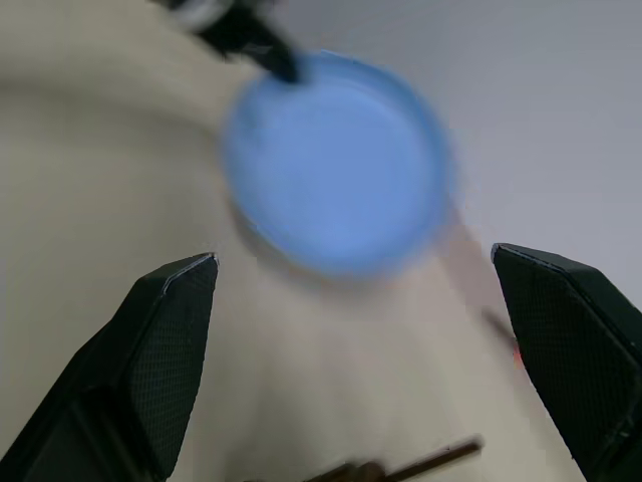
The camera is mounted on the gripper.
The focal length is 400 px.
- Camera-to-surface at (537, 290) range in mm? Answer in JSON.
- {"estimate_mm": 82}
- How far into the scene is the surface at (265, 100), counting from the camera in mm? Answer in JSON.
- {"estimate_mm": 333}
- Judging by depth only, is the surface at (385, 81) nearer to the viewer than the surface at (607, 348)? Answer in JSON.
- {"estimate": false}
- How far is the surface at (607, 348) to the surface at (561, 341) in mm? Answer in JSON.
- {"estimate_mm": 12}
- Need the farther of the surface at (561, 341) and the surface at (371, 128) from the camera. Answer in JSON.
- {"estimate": "surface at (371, 128)"}
